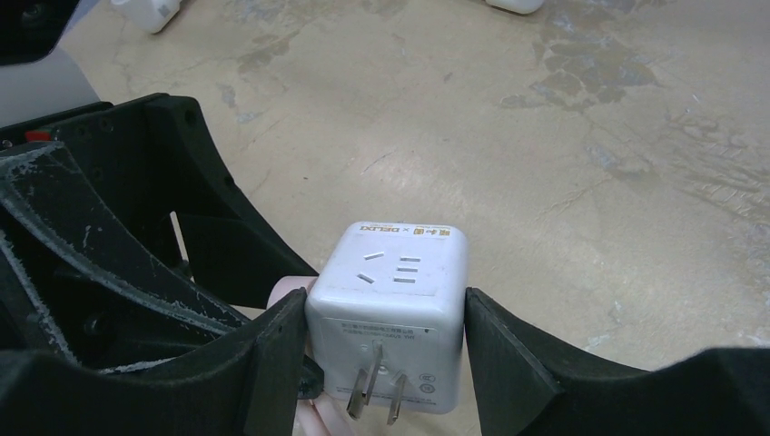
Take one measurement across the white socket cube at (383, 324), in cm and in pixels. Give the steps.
Actual size ~ 7.3 cm
Edges: (379, 404), (390, 222)
Apparent size = sqrt((390 - 379)**2 + (404 - 222)**2) = 182 px
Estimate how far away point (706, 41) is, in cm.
30.0
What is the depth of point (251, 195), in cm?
33.9
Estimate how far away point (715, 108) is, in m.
0.280
